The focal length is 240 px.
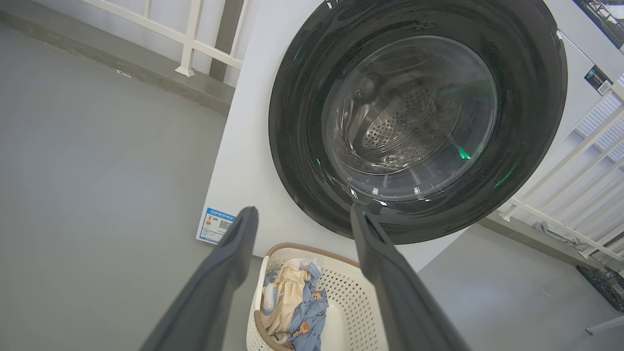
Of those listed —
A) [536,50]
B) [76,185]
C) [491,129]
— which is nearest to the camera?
[536,50]

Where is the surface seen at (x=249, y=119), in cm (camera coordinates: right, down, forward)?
(-10.4, -8.6, 41.4)

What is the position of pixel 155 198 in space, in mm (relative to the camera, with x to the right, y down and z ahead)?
(-411, 76, 633)

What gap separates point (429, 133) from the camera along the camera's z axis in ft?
1.544

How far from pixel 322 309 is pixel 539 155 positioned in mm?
497

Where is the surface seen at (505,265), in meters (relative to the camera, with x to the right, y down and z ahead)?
(1.007, 0.497, 1.213)

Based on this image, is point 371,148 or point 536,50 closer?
point 536,50

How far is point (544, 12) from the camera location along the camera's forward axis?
1.017ft

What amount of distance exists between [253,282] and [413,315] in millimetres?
577

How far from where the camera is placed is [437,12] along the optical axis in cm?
31.9

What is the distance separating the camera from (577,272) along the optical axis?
1.610 metres

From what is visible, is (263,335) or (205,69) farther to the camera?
(205,69)

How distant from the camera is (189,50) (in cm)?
106.6

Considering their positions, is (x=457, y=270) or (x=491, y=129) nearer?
(x=491, y=129)

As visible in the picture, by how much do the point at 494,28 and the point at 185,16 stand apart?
115.6cm

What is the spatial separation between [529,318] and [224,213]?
1.276 meters

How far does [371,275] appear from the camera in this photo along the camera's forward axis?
8.5 centimetres

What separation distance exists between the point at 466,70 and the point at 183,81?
1.087 metres

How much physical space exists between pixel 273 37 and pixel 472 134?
0.389 meters

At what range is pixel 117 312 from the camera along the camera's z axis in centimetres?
41.1

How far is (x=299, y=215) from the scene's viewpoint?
21.00 inches

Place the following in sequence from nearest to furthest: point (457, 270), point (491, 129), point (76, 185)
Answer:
point (491, 129)
point (76, 185)
point (457, 270)

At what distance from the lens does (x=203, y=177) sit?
2.531 feet
